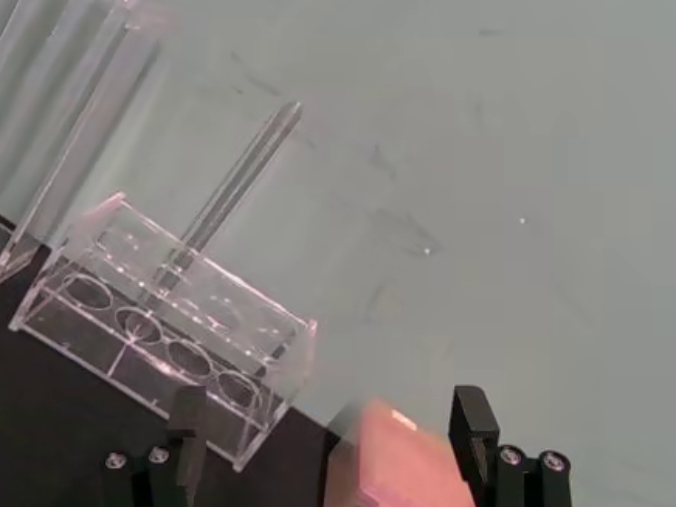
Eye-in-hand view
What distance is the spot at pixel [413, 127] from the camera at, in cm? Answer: 38.2cm
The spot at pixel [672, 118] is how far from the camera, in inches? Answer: 14.7in
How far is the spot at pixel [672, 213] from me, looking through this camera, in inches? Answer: 15.5in
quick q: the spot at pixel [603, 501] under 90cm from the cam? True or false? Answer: true
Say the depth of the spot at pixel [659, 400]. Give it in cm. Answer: 43.9cm
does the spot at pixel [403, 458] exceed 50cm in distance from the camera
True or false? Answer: false
